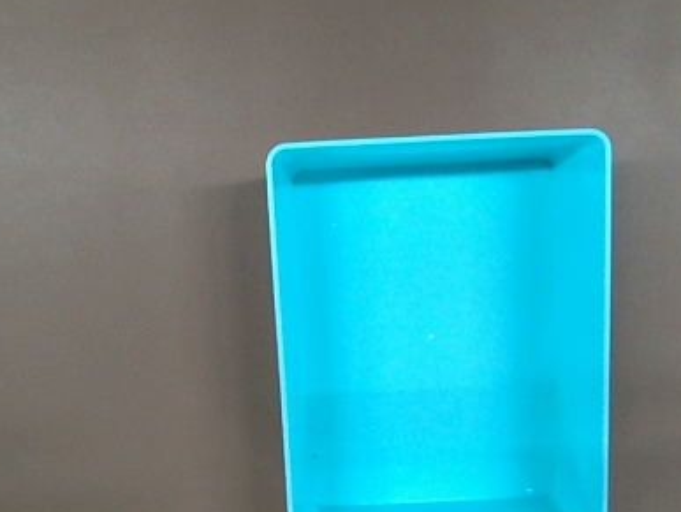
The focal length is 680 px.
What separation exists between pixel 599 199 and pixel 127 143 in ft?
1.232

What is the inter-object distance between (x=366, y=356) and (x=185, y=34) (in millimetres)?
305

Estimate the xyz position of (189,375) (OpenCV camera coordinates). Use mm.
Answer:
(-131, 104, 584)

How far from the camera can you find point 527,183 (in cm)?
57.2

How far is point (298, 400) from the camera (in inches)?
21.36

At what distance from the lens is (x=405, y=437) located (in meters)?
0.581

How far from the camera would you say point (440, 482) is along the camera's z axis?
581 millimetres

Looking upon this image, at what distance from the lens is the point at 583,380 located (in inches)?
20.20

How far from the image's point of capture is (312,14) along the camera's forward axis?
0.572 metres

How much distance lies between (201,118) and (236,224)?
9.1cm

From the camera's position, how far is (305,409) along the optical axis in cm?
57.2

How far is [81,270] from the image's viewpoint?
58.2 cm

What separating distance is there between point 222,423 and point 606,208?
356mm

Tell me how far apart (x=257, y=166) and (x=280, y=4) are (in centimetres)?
13.0

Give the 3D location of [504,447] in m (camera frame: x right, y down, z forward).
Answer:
(0.143, 0.167, 0.579)

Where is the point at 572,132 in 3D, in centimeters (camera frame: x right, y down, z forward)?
(15.7, -8.2, 46.8)

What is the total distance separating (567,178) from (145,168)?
1.126 feet

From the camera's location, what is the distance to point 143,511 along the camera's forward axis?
23.16 inches
